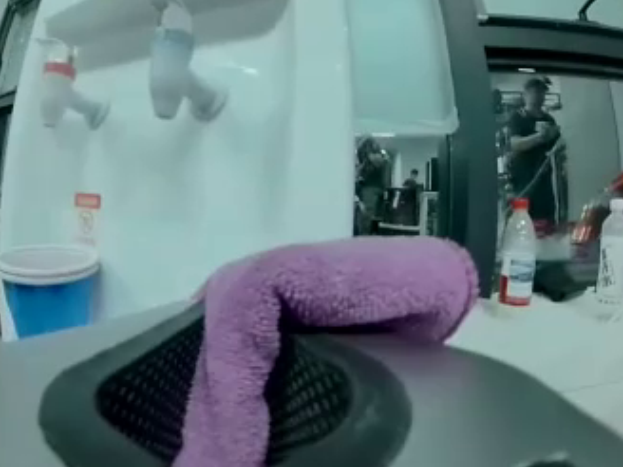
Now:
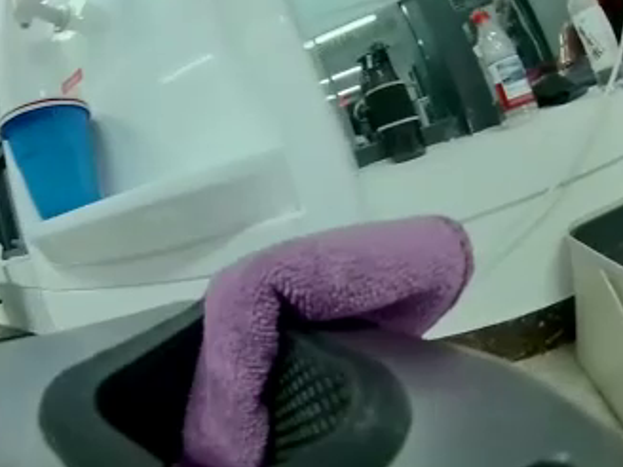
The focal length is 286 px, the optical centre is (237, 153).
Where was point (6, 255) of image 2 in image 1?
out of view
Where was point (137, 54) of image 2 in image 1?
[166, 239]
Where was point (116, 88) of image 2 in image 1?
[133, 255]
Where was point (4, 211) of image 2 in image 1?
out of view
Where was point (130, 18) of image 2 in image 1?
[171, 187]
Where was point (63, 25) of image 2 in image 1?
[96, 124]
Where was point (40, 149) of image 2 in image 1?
[39, 315]
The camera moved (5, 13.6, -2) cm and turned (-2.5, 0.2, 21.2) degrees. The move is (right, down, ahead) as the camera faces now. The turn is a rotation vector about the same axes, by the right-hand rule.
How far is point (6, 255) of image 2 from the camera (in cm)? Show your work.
Match in image 1: out of view, so can't triangulate
Estimated depth ≈ 156.4 cm
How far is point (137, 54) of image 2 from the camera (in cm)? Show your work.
Match in image 1: (166, 239)
Lens distortion: too large to triangulate
Estimated depth ≈ 20.2 cm
